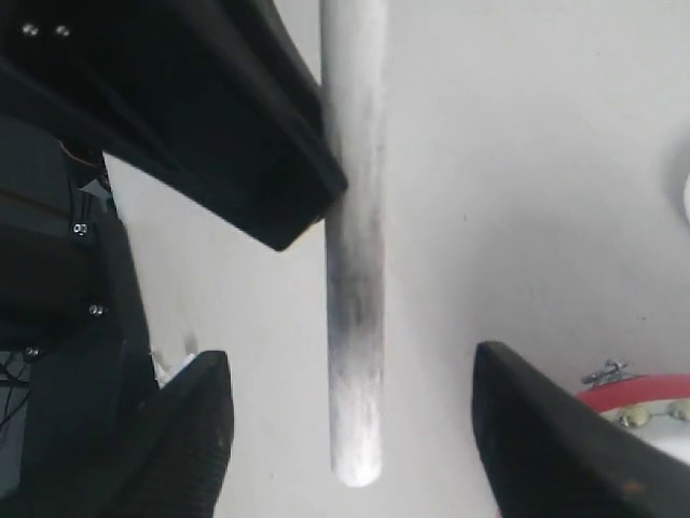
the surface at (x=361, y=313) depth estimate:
0.123 meters.
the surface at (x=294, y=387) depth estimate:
0.346 meters.
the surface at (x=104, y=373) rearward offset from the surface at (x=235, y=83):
0.299 meters.
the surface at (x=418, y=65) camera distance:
0.370 meters.
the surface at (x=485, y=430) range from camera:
0.111 meters.
